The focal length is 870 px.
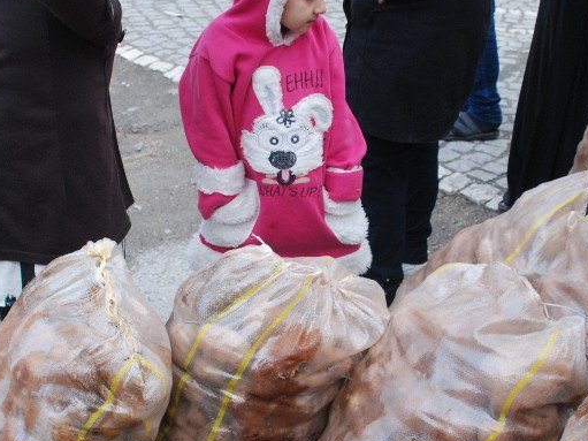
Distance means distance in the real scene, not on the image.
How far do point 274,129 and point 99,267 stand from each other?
0.69 meters

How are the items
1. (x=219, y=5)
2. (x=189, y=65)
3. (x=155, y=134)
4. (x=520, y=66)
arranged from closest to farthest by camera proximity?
(x=189, y=65) < (x=155, y=134) < (x=520, y=66) < (x=219, y=5)

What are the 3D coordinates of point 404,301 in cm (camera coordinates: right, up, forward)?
(27, -20, 214)

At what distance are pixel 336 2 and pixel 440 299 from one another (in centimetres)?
558

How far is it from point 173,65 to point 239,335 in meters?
4.30

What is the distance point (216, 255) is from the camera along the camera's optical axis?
2644 mm

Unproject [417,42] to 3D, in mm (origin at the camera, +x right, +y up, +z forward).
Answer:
(410, 593, 2910)

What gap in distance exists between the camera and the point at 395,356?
2007 millimetres

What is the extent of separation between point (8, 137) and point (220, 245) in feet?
2.21

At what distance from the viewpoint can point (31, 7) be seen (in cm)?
225

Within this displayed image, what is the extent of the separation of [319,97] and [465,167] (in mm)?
2238

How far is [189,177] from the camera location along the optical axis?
446cm

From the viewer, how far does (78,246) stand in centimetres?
253

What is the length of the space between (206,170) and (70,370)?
84 cm

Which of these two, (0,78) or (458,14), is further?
(458,14)

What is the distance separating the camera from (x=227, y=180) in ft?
8.16

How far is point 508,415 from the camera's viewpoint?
184 centimetres

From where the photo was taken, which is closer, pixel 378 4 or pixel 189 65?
pixel 189 65

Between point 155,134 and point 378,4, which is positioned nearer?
point 378,4

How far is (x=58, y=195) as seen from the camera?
2422 mm

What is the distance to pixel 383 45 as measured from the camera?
9.72 feet

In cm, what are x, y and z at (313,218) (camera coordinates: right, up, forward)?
(6, 1, 260)

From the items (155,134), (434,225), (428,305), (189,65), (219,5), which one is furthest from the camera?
(219,5)
